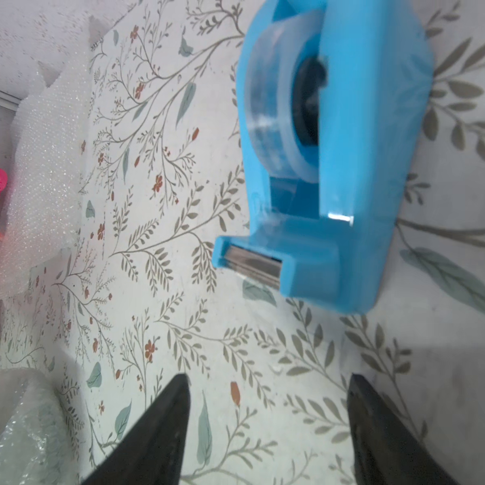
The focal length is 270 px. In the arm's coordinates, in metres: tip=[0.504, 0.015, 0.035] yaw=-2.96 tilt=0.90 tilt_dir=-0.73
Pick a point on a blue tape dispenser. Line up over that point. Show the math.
Blue tape dispenser: at (337, 167)
Spot straight below the gripper: (303, 378)
Gap right in the image ≈ 0.033 m
Gap up in the image ≈ 0.065 m
Image right, in the arm's axes = (cos(yaw), sin(yaw)) = (cos(-2.96), sin(-2.96)) = (-0.984, -0.181)
Image up, in the arm's axes = (-sin(yaw), cos(yaw)) = (0.181, -0.984)
Move = gap right × image right + gap up × image up = 0.033 × (-0.984, -0.181) + 0.065 × (0.181, -0.984) = (-0.021, -0.070) m
Goal = tip + move = (0.504, 0.015) + (-0.021, -0.070) = (0.483, -0.055) m
Length of the move = √((-0.021)² + (-0.070)²) = 0.073 m
Lined up before the move (within 0.02 m)? 0.073 ≥ 0.02, so no
